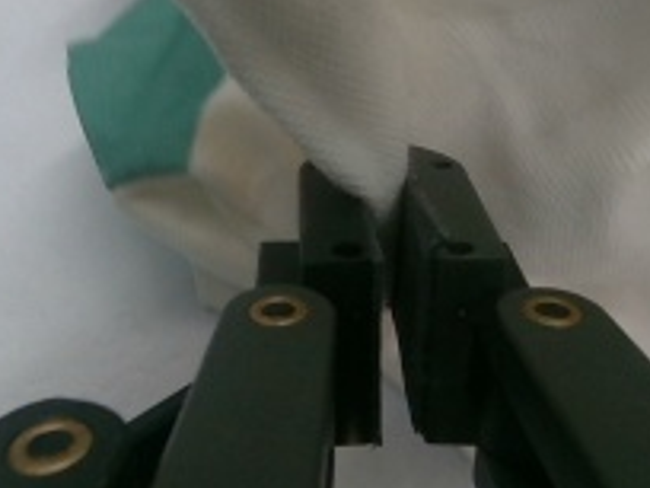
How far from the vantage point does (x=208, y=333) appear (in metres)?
0.15

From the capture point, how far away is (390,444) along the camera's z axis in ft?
0.47

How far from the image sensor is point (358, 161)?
101 millimetres

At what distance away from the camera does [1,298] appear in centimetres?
15.5

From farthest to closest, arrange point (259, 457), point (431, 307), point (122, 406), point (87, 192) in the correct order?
point (87, 192) > point (122, 406) > point (431, 307) > point (259, 457)

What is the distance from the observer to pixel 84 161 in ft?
0.58

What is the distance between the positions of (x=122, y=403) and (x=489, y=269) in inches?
3.68

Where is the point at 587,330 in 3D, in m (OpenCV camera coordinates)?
(0.028, 0.009, 0.073)

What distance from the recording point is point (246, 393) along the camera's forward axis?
65 millimetres

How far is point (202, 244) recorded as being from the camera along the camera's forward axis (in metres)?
0.13

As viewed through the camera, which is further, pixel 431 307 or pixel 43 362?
pixel 43 362

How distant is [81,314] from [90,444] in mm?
99

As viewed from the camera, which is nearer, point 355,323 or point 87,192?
point 355,323

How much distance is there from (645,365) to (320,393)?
3.2cm

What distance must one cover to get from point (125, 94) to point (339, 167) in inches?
2.51

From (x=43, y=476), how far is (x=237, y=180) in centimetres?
7.0

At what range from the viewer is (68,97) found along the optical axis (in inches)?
7.34

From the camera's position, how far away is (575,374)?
2.62 inches

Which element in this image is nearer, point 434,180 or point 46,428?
point 46,428

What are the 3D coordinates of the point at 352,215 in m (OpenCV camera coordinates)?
(0.004, -0.004, 0.096)

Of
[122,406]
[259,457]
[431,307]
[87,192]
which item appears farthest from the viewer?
[87,192]

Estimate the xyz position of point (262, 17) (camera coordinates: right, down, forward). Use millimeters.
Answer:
(-8, -30, 90)

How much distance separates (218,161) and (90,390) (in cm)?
6.1
